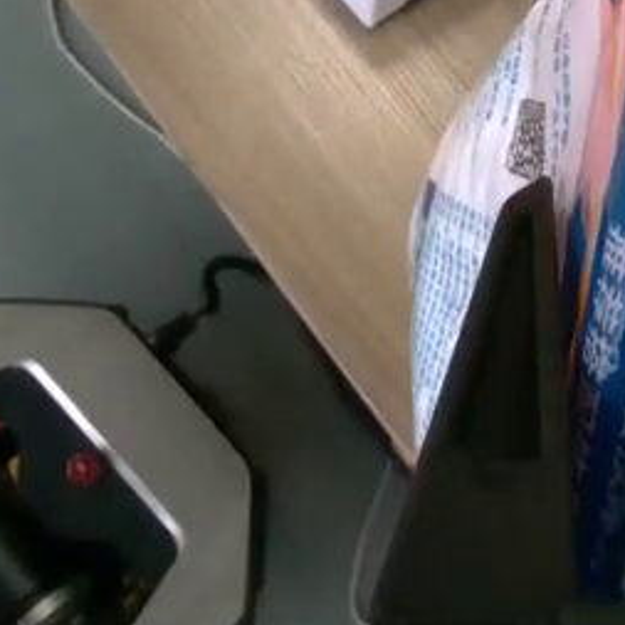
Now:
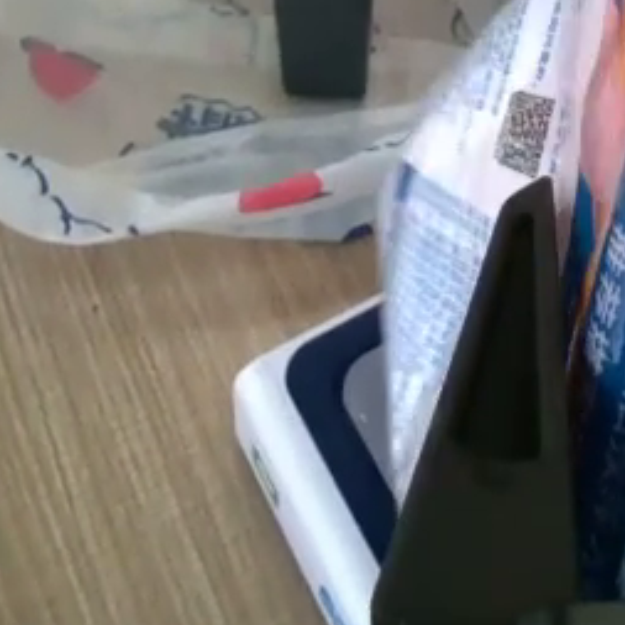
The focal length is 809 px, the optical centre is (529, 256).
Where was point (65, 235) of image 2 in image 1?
out of view
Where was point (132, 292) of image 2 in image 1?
out of view
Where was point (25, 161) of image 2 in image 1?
out of view
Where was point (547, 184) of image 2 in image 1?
on the gripper
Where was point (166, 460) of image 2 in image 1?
out of view
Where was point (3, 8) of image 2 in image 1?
out of view
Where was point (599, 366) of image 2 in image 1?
on the gripper
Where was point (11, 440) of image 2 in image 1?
out of view
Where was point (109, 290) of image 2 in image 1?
out of view
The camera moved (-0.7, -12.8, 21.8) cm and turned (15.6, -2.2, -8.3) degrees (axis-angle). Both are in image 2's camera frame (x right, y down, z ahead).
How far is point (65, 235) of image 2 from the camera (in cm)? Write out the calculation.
In image 1: out of view, so can't triangulate
Depth ~ 24.6 cm
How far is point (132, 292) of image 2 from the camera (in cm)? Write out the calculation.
In image 1: out of view, so can't triangulate
Depth ~ 27.5 cm
